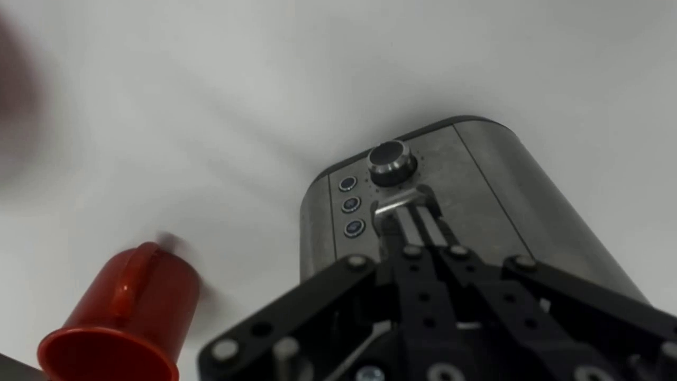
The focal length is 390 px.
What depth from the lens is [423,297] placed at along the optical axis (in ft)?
0.321

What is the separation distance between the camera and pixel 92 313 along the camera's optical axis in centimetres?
24.5

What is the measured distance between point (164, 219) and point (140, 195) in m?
0.024

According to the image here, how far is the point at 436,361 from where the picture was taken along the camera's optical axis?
0.244 ft

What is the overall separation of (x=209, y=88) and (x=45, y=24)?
3.53 inches

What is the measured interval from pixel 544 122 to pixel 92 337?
0.346 metres

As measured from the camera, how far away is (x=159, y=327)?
0.846 feet

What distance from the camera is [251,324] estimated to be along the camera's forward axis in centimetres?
9.4

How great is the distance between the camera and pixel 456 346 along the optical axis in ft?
0.257

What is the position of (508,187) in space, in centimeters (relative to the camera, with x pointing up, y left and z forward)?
(0.2, -7.7, 17.7)

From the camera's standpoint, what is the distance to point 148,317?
25.5cm

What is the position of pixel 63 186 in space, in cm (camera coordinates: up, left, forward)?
(0.4, 19.3, 27.0)

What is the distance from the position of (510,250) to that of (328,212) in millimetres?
98

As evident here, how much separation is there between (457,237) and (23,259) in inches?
13.21

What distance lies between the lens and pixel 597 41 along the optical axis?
0.217 m

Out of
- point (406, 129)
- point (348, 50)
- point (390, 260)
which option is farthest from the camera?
point (406, 129)

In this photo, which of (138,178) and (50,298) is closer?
(138,178)

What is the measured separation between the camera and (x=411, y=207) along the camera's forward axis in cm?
16.8

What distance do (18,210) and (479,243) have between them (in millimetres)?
315

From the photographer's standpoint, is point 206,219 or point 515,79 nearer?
point 515,79

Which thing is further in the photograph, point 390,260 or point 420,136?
point 420,136

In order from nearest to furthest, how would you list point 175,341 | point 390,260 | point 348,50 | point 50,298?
1. point 390,260
2. point 348,50
3. point 175,341
4. point 50,298

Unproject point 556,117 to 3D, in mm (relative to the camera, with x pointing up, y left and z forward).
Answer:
(47, -134, 242)
